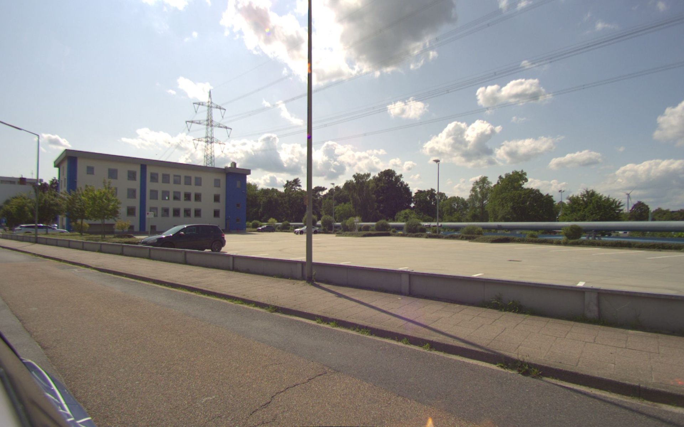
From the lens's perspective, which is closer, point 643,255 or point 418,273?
point 418,273

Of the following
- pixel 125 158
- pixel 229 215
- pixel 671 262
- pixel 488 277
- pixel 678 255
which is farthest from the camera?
pixel 229 215

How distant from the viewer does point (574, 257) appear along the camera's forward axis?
17.4 metres

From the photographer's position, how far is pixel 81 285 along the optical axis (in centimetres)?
884

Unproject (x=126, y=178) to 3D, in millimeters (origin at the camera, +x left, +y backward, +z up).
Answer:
(35974, -60718, 5687)

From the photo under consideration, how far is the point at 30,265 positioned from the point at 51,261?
7.47 ft

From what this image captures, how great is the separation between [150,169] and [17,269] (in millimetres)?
56607

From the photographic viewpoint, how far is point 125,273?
10963 millimetres

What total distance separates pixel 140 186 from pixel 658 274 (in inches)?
2678

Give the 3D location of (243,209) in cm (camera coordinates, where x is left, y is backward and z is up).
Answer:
(1946, -7379, 59)

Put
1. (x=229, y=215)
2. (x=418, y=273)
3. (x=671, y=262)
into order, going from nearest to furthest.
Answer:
1. (x=418, y=273)
2. (x=671, y=262)
3. (x=229, y=215)

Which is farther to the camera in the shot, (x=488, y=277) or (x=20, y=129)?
(x=20, y=129)

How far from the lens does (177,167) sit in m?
66.2

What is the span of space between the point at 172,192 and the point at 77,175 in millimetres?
14632

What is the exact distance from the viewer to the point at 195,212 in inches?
2863

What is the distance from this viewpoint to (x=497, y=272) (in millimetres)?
11407

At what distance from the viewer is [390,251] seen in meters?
21.1

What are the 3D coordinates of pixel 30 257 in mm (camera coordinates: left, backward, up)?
(15468, -17962, -2219)

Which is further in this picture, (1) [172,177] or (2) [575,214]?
(1) [172,177]

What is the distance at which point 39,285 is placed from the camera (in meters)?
9.04

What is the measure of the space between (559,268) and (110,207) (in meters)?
26.8

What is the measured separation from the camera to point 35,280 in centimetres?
979

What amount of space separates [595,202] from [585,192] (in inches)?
103
